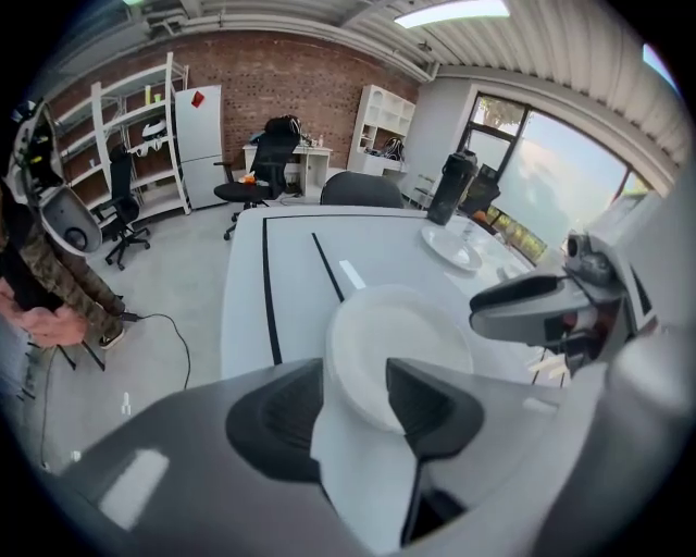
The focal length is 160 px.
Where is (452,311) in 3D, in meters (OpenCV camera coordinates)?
(0.139, 0.047, 0.209)

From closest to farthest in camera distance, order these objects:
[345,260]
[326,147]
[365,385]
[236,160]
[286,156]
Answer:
[365,385] < [345,260] < [286,156] < [236,160] < [326,147]

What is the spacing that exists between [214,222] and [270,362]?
221.6 centimetres

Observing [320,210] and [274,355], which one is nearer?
[274,355]

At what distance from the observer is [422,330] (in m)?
0.174

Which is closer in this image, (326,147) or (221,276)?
(221,276)

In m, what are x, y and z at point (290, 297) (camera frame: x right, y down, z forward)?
(-0.069, 0.021, 0.173)

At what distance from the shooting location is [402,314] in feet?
0.606

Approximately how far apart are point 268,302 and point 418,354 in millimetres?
166

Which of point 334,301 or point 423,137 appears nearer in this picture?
point 334,301

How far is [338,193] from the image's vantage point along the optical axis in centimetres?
69.5

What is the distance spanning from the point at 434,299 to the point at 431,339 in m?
0.070

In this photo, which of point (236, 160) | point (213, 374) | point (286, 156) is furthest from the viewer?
point (236, 160)

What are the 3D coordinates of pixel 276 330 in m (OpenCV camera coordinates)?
(-0.073, 0.049, 0.144)

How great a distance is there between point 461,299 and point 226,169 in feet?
6.492

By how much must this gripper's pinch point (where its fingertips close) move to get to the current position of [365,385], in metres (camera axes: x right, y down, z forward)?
(0.002, 0.036, 0.012)

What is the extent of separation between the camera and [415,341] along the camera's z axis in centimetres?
16.5

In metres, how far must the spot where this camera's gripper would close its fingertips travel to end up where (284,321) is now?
0.088

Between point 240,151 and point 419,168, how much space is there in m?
3.142

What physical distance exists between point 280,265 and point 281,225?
10.5cm

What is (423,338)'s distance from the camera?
0.550 ft

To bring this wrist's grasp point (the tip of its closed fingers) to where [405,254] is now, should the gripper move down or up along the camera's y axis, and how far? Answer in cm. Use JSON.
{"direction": "up", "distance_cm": 9.7}

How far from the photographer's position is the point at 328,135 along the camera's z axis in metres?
2.265

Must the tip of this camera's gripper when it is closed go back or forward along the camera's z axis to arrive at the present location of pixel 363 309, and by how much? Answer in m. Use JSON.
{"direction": "forward", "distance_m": 0.064}

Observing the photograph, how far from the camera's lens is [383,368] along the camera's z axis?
0.140 m

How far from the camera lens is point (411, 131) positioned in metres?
2.542

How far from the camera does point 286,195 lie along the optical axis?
2322mm
